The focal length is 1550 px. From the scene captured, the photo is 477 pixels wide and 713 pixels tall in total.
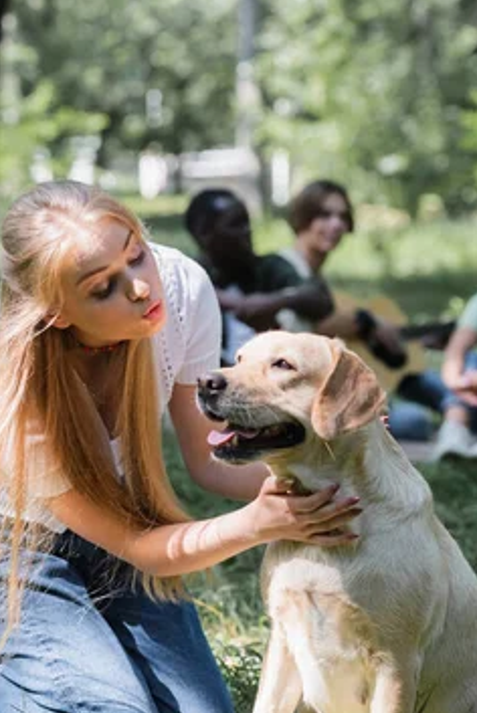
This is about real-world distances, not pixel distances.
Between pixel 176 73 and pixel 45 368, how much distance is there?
3726cm

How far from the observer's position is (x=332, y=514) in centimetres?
325

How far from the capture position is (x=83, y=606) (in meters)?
3.79

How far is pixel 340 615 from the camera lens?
3287 mm

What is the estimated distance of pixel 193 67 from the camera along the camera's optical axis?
130 ft

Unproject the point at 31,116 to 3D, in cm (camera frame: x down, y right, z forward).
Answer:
(-326, -282, 2127)

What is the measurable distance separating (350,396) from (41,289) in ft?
2.52

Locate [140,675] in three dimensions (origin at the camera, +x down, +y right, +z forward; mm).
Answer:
(801, -245, 3857)

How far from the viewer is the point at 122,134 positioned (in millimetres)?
40875

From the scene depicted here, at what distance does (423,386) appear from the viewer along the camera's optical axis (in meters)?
8.49

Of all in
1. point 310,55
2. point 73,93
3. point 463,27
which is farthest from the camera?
point 73,93

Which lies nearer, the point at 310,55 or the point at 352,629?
the point at 352,629

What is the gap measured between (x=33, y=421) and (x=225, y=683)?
898 mm

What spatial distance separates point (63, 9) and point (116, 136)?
4.53 meters

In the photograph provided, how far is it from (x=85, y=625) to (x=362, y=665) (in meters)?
0.78

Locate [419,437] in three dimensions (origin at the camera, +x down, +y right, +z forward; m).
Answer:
(0.43, 0.95, 8.20)

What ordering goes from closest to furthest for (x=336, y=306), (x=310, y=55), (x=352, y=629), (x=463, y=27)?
(x=352, y=629) → (x=336, y=306) → (x=310, y=55) → (x=463, y=27)

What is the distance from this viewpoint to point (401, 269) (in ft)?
59.8

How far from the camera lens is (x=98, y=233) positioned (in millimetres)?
3471

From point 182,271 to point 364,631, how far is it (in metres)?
1.08

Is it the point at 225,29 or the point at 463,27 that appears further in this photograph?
the point at 225,29

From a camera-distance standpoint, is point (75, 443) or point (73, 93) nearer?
point (75, 443)

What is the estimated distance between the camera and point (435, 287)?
51.7ft
